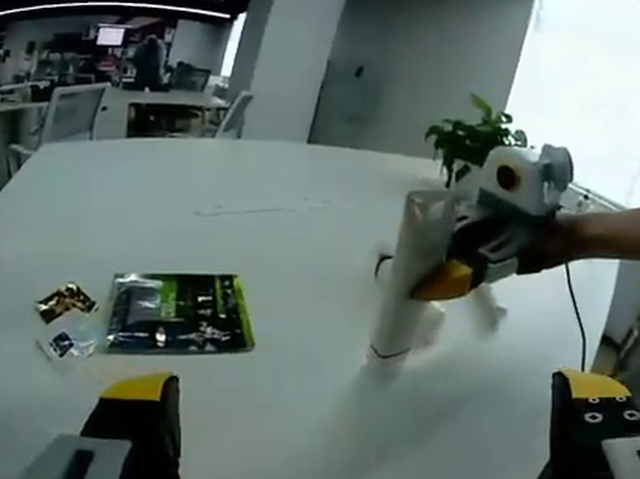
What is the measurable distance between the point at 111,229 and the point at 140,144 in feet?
1.78

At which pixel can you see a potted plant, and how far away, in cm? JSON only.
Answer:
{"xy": [473, 141], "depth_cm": 94.5}

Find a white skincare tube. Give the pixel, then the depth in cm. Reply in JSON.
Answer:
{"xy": [399, 291], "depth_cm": 24.2}

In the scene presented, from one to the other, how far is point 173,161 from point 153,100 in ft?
5.80

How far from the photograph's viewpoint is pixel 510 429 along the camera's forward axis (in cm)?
23.3

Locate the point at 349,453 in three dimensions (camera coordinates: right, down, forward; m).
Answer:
(0.017, 0.167, 0.210)

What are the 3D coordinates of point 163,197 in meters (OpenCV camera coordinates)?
(-0.296, -0.075, 0.549)

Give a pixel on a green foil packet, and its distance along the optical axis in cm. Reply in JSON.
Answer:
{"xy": [179, 311], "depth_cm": 31.1}

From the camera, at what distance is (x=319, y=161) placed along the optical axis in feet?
3.34

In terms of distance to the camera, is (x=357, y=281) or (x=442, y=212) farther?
(x=357, y=281)

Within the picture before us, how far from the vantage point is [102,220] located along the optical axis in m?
0.43

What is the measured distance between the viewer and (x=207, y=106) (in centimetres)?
222.9

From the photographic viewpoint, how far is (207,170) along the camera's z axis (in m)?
0.72

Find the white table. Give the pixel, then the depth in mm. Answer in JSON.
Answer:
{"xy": [255, 446], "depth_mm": 204}

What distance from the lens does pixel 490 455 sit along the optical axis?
0.680 feet

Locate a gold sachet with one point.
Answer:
(65, 303)

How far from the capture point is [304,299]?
0.38 meters

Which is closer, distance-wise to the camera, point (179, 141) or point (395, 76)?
point (179, 141)

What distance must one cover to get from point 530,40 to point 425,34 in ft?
3.73

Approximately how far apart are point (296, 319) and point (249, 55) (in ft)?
10.10

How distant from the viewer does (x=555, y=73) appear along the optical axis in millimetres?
1791

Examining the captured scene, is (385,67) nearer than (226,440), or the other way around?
(226,440)
